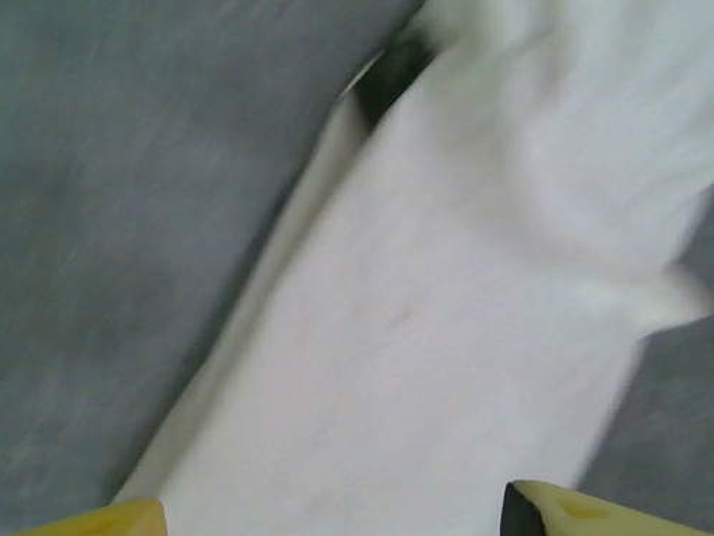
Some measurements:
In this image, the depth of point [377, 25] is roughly 22.0cm.
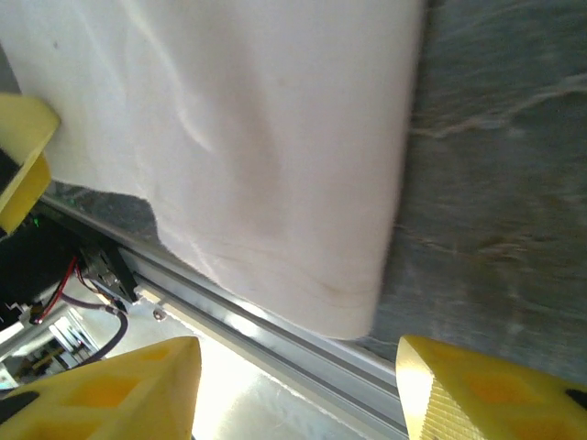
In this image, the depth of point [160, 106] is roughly 12.8cm.
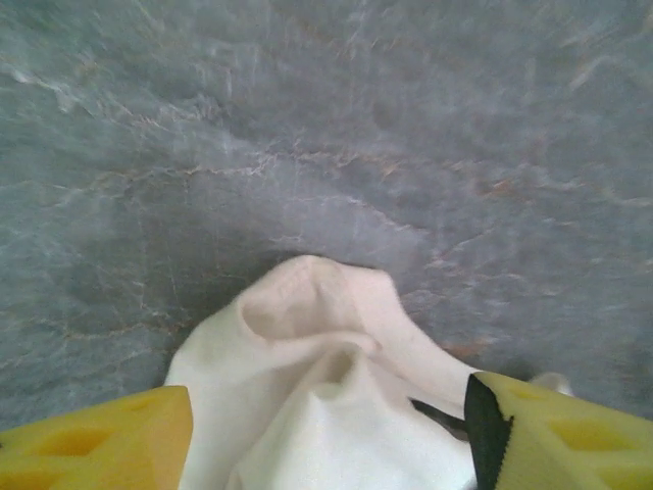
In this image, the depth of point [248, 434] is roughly 15.0cm.
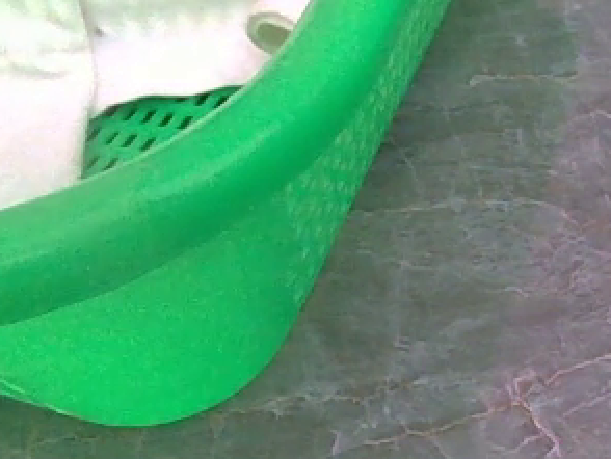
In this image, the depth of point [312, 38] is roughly 12.0cm.
